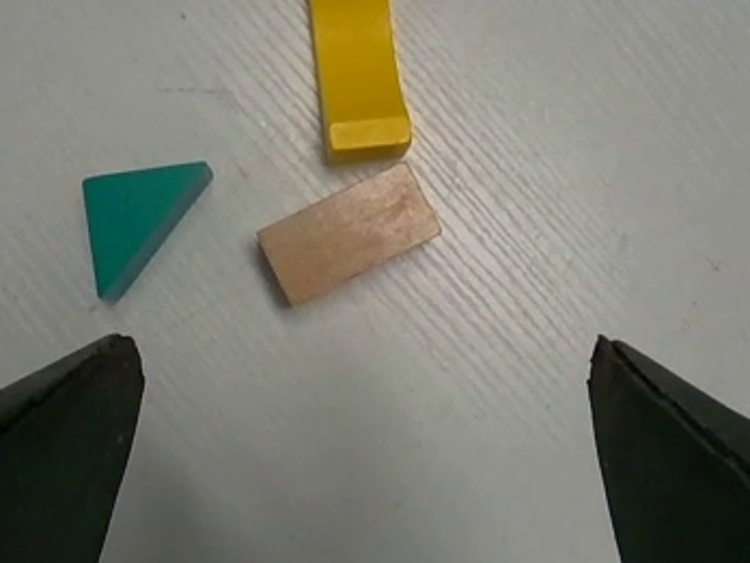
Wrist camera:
If a person has spotted the teal triangle, is looking rightward in the picture the right advice for finding the yellow block at [367, 124]? yes
Suppose the teal triangle gets bumped rightward in the photo. Does that move it toward the centre? yes
